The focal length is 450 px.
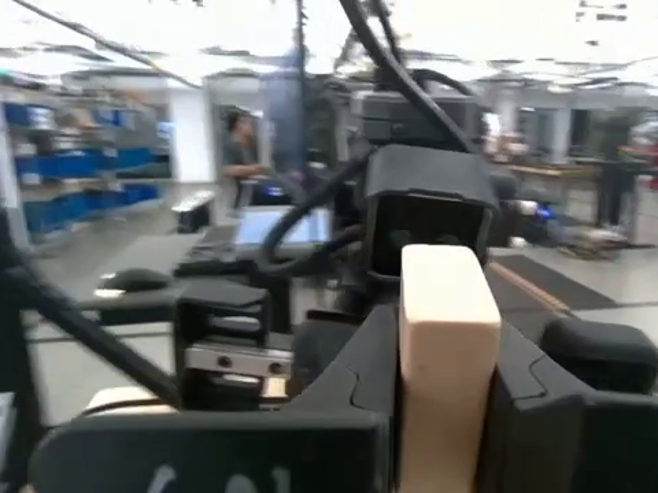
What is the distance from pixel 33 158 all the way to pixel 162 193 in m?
1.06

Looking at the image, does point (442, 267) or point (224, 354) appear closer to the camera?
point (442, 267)

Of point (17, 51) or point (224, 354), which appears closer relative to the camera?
point (224, 354)

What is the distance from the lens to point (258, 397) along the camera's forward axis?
20.2cm

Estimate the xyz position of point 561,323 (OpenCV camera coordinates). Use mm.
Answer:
(90, 30, 163)

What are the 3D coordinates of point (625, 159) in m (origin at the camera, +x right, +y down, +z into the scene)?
(3.082, -0.907, 4.294)

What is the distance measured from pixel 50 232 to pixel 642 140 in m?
5.64

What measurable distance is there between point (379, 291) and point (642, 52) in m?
5.18

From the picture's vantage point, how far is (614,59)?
4026 millimetres

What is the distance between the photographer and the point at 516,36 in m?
4.10

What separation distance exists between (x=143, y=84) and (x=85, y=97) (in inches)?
21.76

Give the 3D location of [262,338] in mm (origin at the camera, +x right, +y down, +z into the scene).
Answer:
(-28, 39, 191)

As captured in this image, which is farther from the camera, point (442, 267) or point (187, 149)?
point (187, 149)

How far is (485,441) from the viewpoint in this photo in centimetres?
7.0

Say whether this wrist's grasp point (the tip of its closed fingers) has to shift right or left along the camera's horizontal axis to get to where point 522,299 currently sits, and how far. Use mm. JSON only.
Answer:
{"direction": "right", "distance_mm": 1544}

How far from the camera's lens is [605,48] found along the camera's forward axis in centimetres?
401.1

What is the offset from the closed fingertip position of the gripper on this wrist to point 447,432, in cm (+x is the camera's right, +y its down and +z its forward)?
(-0.1, 1.3, -3.4)

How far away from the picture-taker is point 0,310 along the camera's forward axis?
46.7cm

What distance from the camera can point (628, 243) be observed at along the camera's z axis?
451.3cm

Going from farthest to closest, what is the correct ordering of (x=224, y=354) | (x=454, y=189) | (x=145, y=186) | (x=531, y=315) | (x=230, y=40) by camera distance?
1. (x=145, y=186)
2. (x=230, y=40)
3. (x=531, y=315)
4. (x=224, y=354)
5. (x=454, y=189)

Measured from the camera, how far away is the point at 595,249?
179.77 inches

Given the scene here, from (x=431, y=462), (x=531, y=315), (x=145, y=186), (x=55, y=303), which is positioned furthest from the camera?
(x=145, y=186)

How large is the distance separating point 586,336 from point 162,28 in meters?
4.70

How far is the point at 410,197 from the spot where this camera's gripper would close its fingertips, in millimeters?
63

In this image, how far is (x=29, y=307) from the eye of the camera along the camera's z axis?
0.48 meters

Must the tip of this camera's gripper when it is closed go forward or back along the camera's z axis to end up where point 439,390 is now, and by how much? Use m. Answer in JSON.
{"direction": "back", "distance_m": 0.036}

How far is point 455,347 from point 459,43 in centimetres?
472.7
